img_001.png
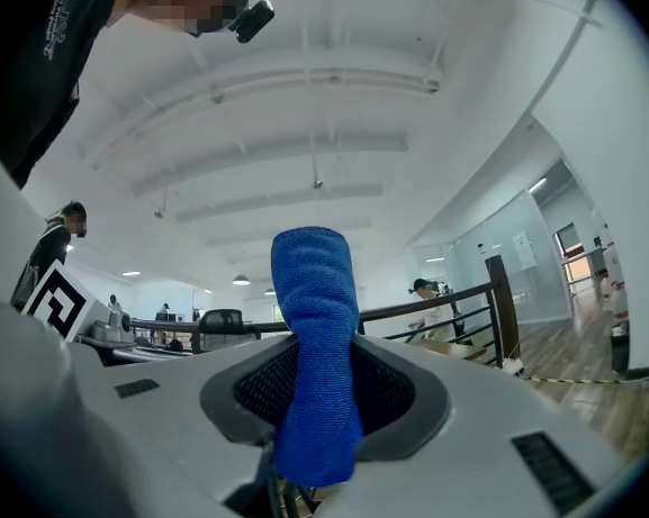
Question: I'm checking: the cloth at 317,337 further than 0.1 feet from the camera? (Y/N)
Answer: Y

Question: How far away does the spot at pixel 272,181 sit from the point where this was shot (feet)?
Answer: ~11 feet

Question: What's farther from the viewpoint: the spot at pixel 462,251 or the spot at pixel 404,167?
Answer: the spot at pixel 462,251

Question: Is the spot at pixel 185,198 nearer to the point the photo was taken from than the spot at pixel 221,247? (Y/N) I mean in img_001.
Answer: Y

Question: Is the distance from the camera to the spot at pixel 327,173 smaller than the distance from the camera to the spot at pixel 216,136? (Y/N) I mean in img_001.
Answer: N

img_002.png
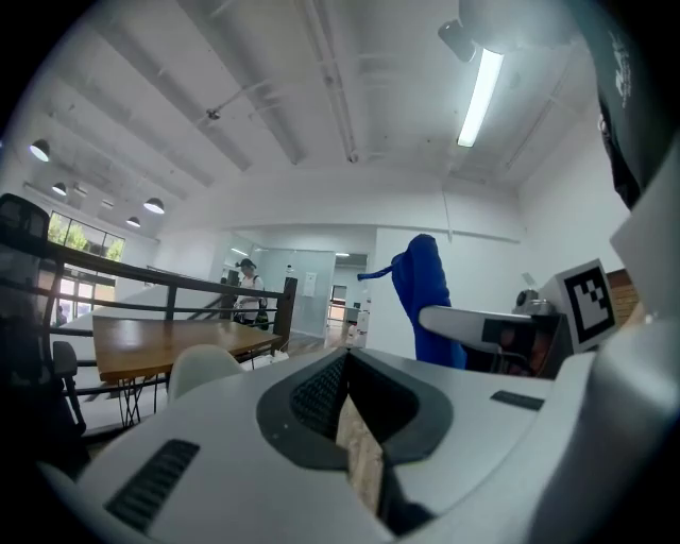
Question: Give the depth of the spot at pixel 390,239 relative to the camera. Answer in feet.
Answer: ~7 feet

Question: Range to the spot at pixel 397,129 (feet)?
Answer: ~6 feet

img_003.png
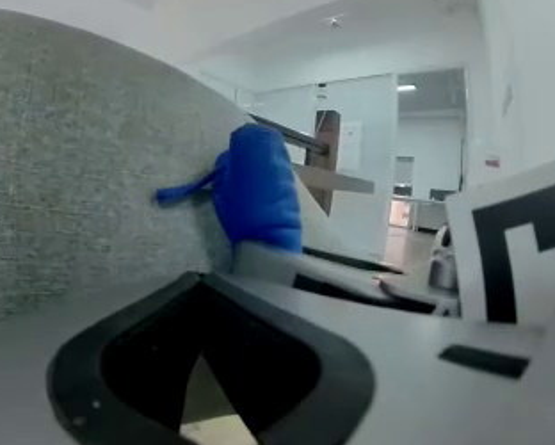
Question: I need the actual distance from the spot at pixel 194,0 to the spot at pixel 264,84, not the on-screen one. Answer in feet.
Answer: ~6 feet

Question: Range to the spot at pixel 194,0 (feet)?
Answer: ~9 feet

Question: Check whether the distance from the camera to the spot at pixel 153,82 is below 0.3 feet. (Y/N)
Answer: N

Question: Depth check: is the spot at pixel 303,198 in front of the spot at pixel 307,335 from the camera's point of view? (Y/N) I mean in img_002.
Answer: Y

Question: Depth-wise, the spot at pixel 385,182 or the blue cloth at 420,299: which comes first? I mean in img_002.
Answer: the blue cloth at 420,299

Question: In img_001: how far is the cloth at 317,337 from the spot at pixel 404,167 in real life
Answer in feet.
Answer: ~12 feet

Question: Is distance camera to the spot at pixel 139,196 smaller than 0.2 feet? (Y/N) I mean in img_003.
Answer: N

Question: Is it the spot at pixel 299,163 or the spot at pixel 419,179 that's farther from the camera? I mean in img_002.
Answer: the spot at pixel 299,163

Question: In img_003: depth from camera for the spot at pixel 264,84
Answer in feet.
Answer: ~14 feet

